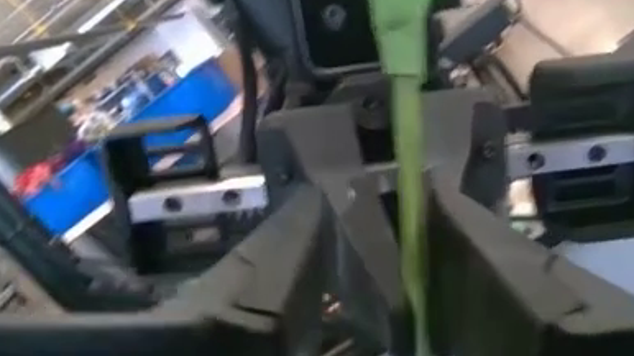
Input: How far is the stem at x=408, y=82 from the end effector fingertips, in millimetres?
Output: Approximately 28 mm
